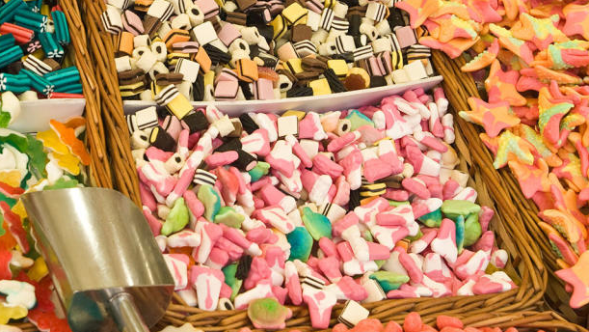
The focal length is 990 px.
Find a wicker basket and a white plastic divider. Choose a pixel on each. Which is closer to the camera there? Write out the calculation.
Wicker basket: pixel (301, 316), depth ≈ 71.3 cm
White plastic divider: pixel (305, 102), depth ≈ 83.4 cm
Depths: 71.3 < 83.4
Answer: wicker basket
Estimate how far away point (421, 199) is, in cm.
80.8
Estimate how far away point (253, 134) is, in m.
0.793
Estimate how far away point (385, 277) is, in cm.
74.4
